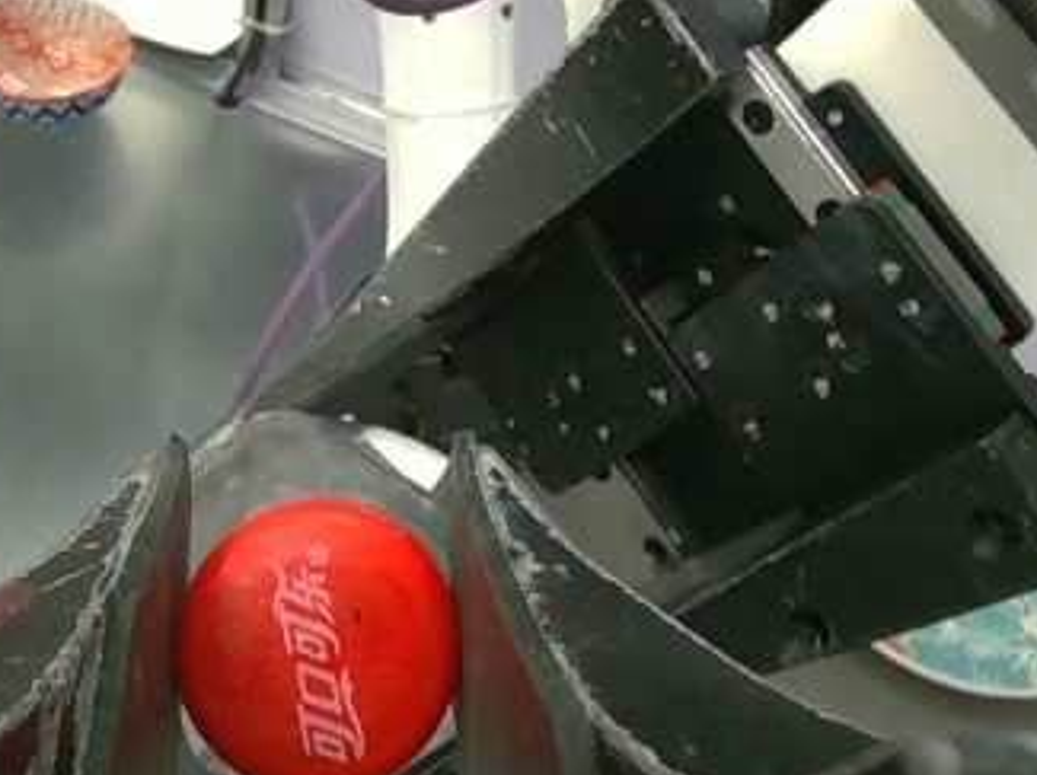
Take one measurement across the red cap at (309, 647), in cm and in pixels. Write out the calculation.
Real span ≈ 2.0 cm
Endpoints: (180, 647), (457, 647)
Span in the image = 457 − 180 = 277 px
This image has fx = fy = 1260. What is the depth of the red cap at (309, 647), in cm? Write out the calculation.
Distance = focal length × real span ÷ span in the image = 1260 × 2.0 ÷ 277 = 9.1 cm
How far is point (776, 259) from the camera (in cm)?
20.0
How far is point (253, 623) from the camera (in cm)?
9.3
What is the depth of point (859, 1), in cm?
19.4
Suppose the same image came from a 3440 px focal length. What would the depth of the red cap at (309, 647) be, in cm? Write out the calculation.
Distance = focal length × real span ÷ span in the image = 3440 × 2.0 ÷ 277 = 24.8 cm
